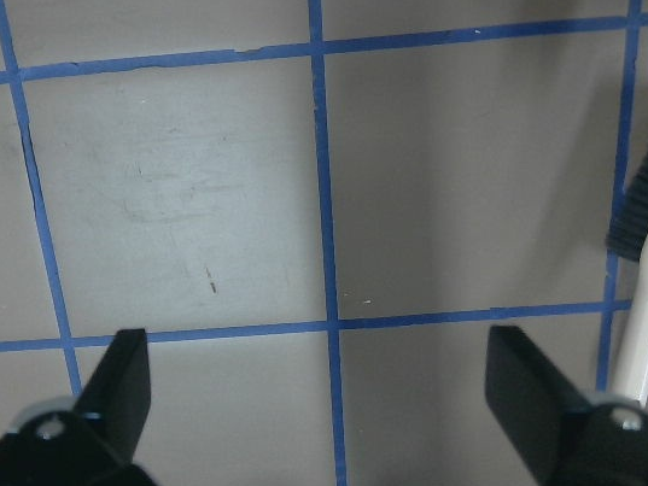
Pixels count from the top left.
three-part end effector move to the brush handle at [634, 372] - 10.5 inches right, then 6.2 inches down, then 10.6 inches forward
